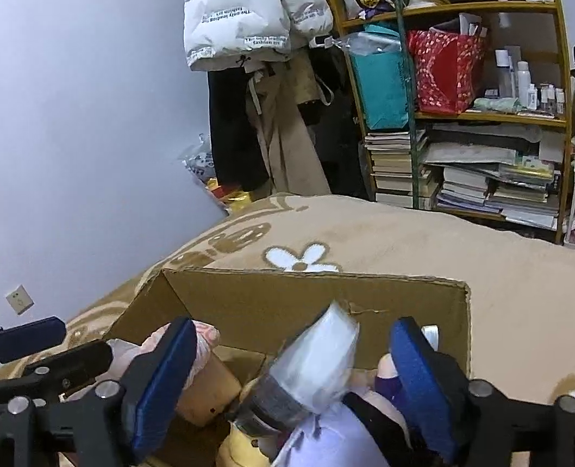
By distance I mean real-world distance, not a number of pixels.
| range the spot at (54, 87) to the spot at (426, 192) | 131.6 cm |
| Euclidean distance the spot at (115, 11) to the spot at (293, 319) | 128.7 cm |
| viewer distance to the spot at (185, 107) | 120.5 cm |
| the spot at (135, 70) distance from lens | 104.6 cm |
| the spot at (494, 407) z distance from camera | 6.2 cm |
